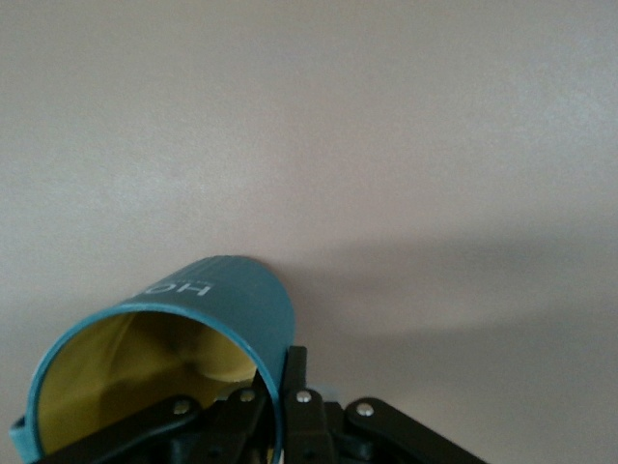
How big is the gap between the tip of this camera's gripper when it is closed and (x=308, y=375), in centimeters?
5.7

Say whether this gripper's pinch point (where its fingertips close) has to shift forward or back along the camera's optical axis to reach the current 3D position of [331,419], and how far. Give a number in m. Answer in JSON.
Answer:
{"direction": "back", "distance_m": 0.050}

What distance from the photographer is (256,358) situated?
0.384 feet

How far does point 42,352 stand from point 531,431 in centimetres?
29.1

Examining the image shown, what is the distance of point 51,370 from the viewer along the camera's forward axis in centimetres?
12.0

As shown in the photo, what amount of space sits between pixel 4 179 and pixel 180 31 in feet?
0.44

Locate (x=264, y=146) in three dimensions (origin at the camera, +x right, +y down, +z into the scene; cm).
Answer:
(-2.6, -4.9, 20.8)

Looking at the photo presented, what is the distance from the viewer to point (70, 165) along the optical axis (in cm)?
21.3

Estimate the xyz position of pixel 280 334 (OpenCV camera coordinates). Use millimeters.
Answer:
(-13, 42, 156)

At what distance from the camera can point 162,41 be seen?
20.7 centimetres

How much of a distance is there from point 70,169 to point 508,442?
297 mm

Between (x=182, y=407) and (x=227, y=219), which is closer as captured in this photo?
(x=182, y=407)

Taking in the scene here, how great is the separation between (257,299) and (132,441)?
0.233ft

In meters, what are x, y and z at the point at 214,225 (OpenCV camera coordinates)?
(-0.055, -0.004, 0.212)

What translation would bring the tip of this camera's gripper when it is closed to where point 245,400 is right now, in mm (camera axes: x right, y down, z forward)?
(-10, -8, -48)

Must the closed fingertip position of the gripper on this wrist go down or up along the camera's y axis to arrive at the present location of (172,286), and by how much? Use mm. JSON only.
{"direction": "up", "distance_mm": 40}

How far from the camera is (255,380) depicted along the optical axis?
0.431 ft

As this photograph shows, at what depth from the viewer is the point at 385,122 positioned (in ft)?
0.67

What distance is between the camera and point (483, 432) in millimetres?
214

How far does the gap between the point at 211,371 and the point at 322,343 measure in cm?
6.3

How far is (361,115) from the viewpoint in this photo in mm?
205

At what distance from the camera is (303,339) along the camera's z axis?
0.21 metres

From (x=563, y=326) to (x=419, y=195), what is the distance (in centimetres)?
11.0

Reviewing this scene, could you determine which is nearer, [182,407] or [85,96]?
[182,407]
